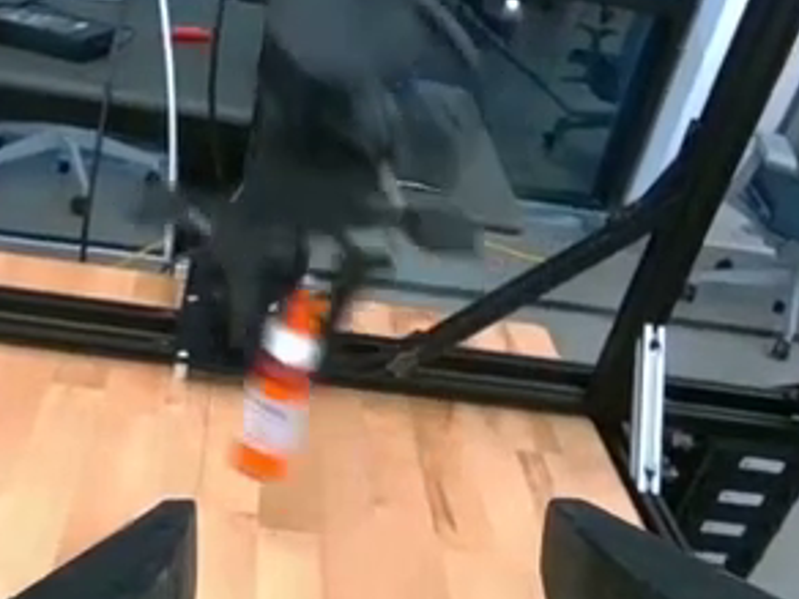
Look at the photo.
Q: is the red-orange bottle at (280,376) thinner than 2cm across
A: no
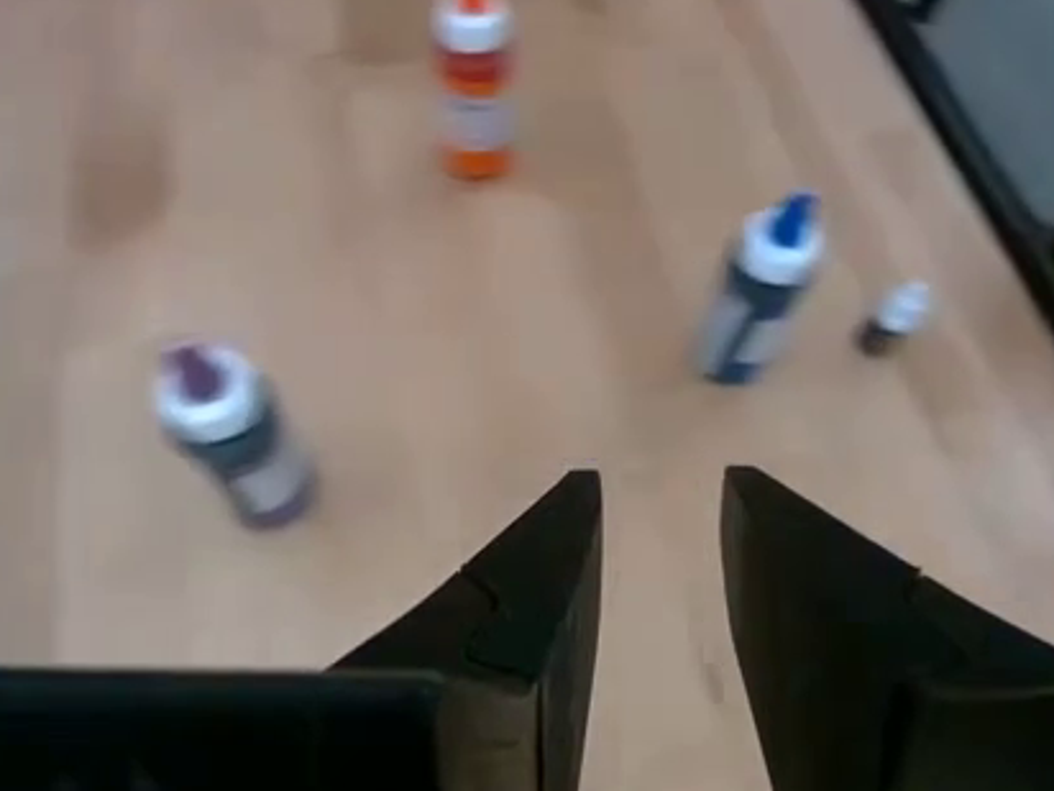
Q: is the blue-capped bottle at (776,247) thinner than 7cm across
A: yes
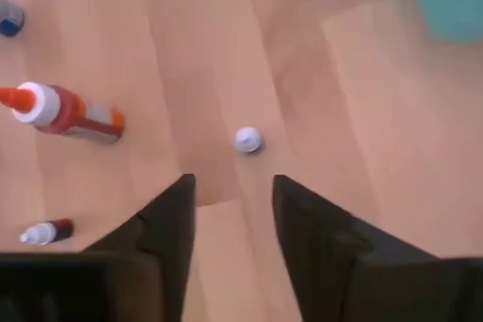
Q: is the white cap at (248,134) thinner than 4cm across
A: yes
